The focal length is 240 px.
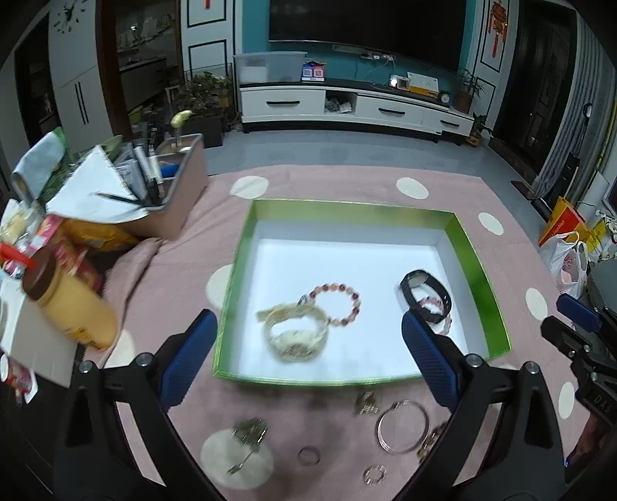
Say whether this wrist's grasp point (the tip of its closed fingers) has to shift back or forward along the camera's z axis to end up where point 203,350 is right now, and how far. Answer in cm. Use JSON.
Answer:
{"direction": "back", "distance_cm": 3.7}

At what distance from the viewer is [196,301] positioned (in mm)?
263

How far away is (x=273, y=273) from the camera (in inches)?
11.70

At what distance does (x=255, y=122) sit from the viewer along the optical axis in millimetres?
1591

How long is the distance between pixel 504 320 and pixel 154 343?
47.8 centimetres

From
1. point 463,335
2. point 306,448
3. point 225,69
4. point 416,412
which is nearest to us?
point 306,448

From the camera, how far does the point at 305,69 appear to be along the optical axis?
54.06 inches

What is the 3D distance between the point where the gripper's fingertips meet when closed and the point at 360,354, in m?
0.142

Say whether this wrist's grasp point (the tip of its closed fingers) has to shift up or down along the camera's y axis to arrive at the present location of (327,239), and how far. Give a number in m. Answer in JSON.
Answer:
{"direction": "up", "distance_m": 0.042}

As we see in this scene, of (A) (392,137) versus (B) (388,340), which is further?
(A) (392,137)

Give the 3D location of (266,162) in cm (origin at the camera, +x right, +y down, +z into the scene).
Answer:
(-25.1, -49.3, 134.9)

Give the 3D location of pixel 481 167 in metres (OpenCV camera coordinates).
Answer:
(1.561, -0.696, 1.631)

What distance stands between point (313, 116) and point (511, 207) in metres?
1.636

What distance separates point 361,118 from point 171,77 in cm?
293.3

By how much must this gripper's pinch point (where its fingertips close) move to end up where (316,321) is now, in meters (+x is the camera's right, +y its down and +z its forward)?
(0.008, 0.050, 0.120)

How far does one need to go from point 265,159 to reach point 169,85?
9.185ft

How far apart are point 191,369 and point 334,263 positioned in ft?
0.817

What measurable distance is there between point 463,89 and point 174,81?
3.701 meters

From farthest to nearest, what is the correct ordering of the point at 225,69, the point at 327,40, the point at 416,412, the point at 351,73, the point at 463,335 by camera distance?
the point at 351,73
the point at 225,69
the point at 327,40
the point at 463,335
the point at 416,412

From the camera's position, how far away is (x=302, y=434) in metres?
0.173

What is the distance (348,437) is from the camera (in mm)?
171

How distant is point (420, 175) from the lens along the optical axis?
0.483 meters

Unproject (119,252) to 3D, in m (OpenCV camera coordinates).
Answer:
(-0.295, 0.013, 0.284)

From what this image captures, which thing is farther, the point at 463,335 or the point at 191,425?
the point at 463,335

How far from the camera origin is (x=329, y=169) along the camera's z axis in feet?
1.518

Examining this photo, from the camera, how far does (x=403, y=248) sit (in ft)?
1.094
